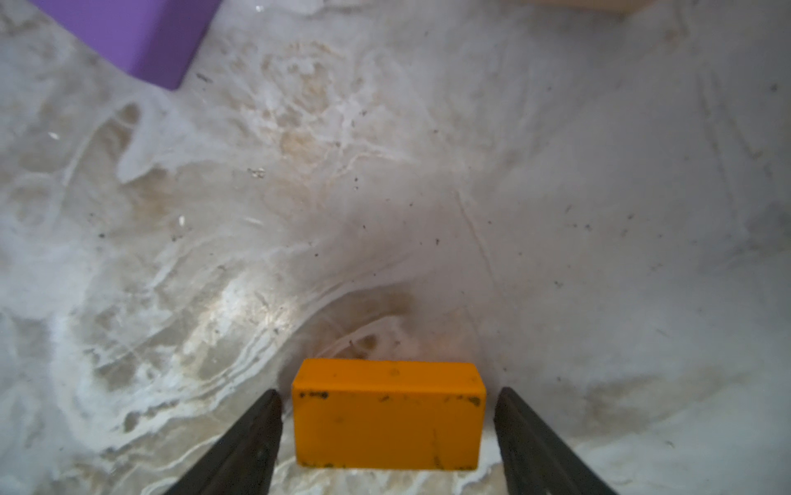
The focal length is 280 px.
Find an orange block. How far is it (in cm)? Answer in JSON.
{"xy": [385, 415], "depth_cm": 8.3}
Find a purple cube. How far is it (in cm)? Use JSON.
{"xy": [146, 35], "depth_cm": 6.2}
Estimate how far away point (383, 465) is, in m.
0.087
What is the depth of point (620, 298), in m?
0.091
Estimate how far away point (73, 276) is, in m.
0.089
